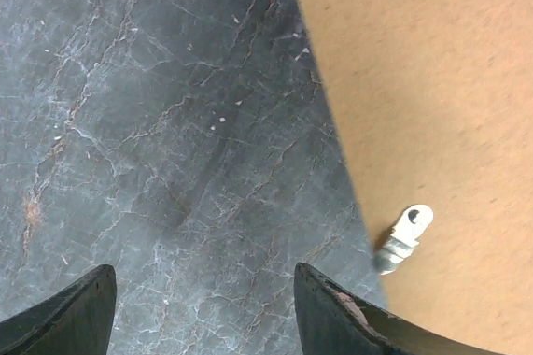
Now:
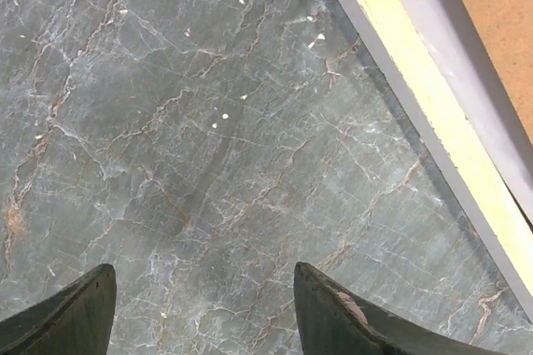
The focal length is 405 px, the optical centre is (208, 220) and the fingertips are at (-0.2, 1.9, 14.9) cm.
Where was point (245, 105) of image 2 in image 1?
[240, 109]
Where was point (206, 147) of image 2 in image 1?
[205, 147]
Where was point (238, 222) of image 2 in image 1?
[234, 215]
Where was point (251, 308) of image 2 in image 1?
[246, 296]
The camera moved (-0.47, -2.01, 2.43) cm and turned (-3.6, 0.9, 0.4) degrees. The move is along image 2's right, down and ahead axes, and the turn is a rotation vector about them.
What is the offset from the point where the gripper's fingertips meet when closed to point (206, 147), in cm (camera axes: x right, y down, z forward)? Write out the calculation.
Match in image 1: (205, 147)
Lens distortion: small
Corrected for the turn = (205, 147) rotated by (3.6, -0.9, -0.4) degrees = (198, 120)
Disparity in y = 120 - 147 = -27 px
Pixels from centre = 120 - 220 = -100 px
Depth = (focal length * move down - pixels from centre * move ahead) / disparity = (405 * (-2.01) - (-100) * 2.43) / (-27) = (-814.05 - (-243)) / (-27) = -571.05 / (-27) = 21.1 cm
Right of the camera = (x - centre x) * depth / focal length = (206 - 208) * 21.1 / 405 = -0.1 cm
Down from the camera = (y - centre y) * depth / focal length = (147 - 220) * 21.1 / 405 = -3.8 cm
From the fingertips = (right, down, depth) - fingertips = (-0.1, -3.8, 21.1) - (-0.2, 1.9, 14.9) = (0.1, -5.7, 6.2) cm
Between the fingers? no
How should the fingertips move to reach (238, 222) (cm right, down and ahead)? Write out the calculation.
Match in image 1: (234, 215)
Lens distortion: small
Corrected for the turn = (234, 215) rotated by (3.6, -0.9, -0.4) degrees = (228, 189)
Disparity in y = 189 - 222 = -33 px
Pixels from centre = 189 - 220 = -31 px
Depth = (focal length * move down - pixels from centre * move ahead) / disparity = (405 * (-2.01) - (-31) * 2.43) / (-33) = (-814.05 - (-75.33)) / (-33) = -738.72 / (-33) = 22.4 cm
Right of the camera = (x - centre x) * depth / focal length = (238 - 208) * 22.4 / 405 = 1.7 cm
Down from the camera = (y - centre y) * depth / focal length = (222 - 220) * 22.4 / 405 = 0.1 cm
From the fingertips = (right, down, depth) - fingertips = (1.7, 0.1, 22.4) - (-0.2, 1.9, 14.9) = (1.9, -1.8, 7.5) cm
Between the fingers? no
